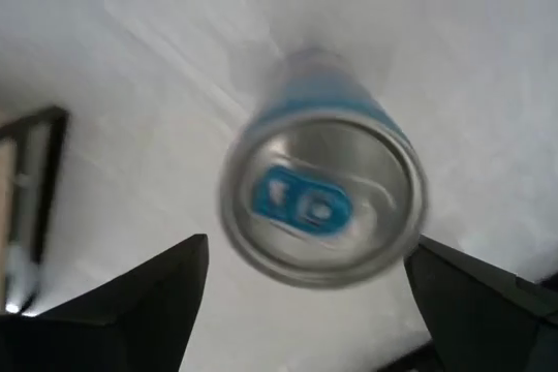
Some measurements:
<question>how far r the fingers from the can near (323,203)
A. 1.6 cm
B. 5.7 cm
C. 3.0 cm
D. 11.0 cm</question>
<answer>C</answer>
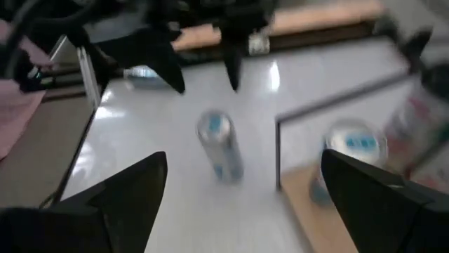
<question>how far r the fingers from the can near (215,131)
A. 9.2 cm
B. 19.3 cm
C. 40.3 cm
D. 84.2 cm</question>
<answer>B</answer>
